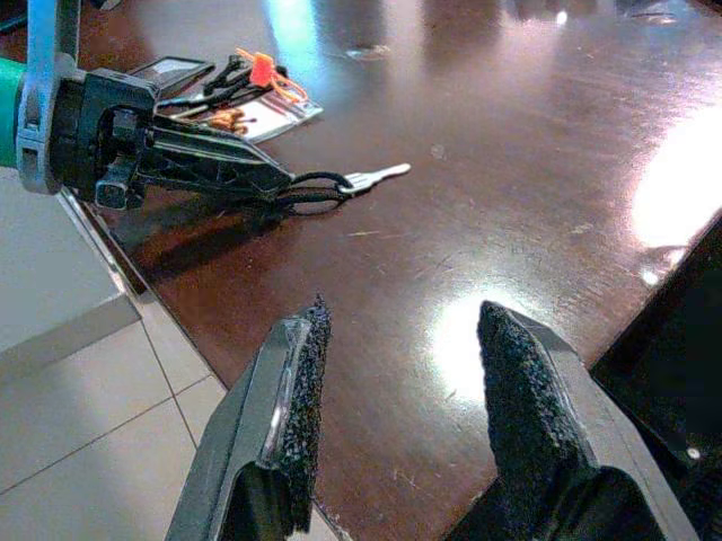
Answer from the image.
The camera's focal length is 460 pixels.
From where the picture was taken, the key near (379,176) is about 27.9 centimetres away.
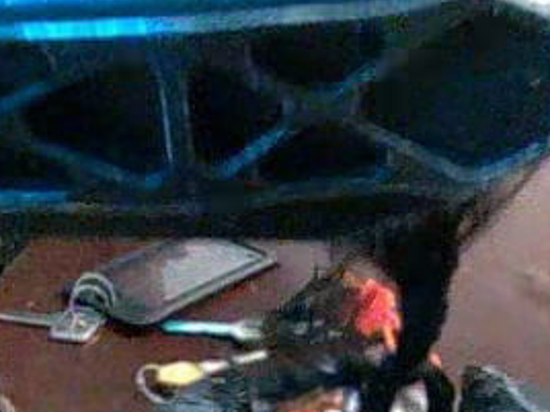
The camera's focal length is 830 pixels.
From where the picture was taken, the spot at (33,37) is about 7.5 centimetres away.
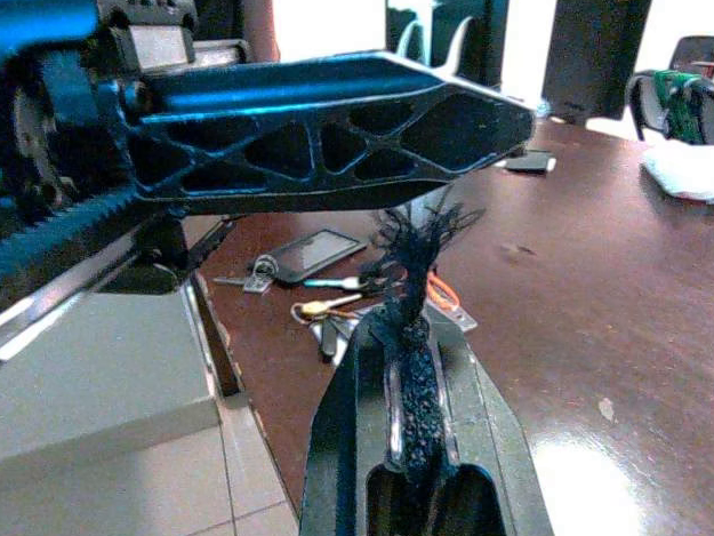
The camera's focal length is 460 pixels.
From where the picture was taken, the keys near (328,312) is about 36.5 centimetres away.
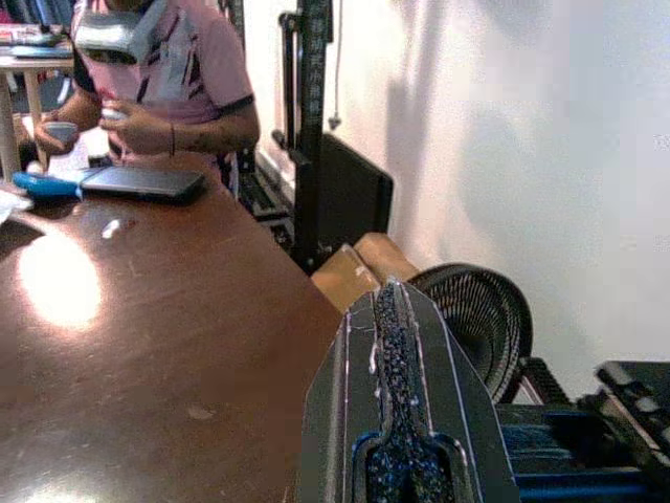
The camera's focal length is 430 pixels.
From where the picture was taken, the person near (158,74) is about 94.0 centimetres away.
